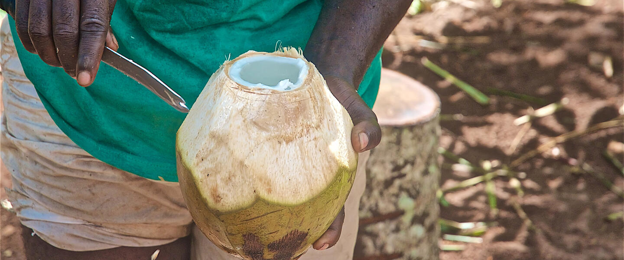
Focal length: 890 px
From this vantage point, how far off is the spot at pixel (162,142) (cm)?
94.5 centimeters.

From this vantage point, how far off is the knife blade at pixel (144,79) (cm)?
83.5 centimeters.

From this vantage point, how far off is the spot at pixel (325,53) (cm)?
94.0 centimeters.

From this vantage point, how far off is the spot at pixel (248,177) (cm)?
79.2 centimeters.

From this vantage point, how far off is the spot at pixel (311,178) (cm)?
81.0 centimeters.

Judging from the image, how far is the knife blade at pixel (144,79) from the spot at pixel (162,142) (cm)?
It comes to 12.6 centimeters.

